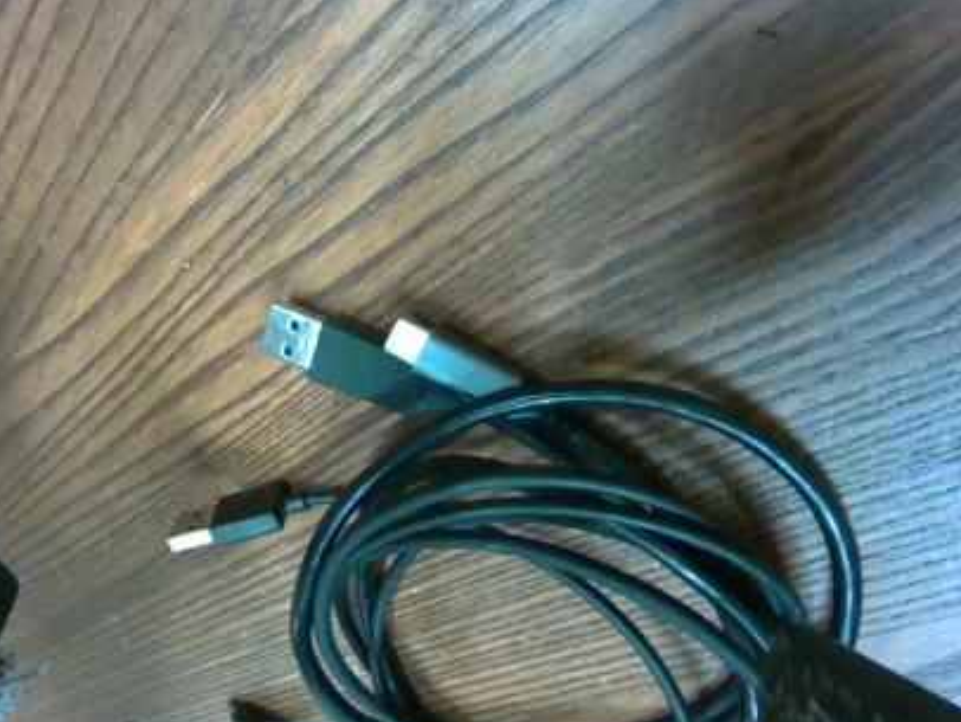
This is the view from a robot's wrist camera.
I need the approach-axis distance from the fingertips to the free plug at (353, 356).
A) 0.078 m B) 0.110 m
A)

